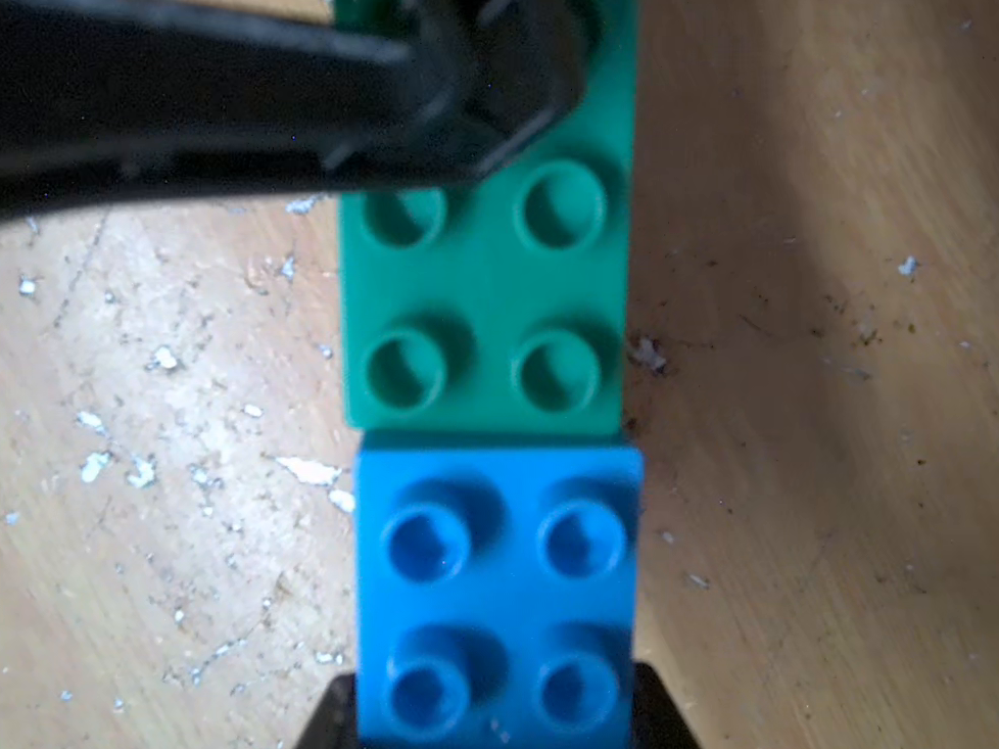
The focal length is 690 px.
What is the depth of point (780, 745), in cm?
15.7
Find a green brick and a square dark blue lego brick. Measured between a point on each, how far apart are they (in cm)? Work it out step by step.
Green brick: pixel (480, 274), depth ≈ 7.0 cm
Square dark blue lego brick: pixel (493, 533), depth ≈ 7.0 cm
Gap across the image ≈ 2.5 cm
Depth gap = 7.0 − 7.0 = 0.0 cm
Total distance = √(gap across the image² + depth gap²) = √(2.5² + 0.0²) = 2.5 cm
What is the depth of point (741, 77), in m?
0.144
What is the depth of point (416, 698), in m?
0.071
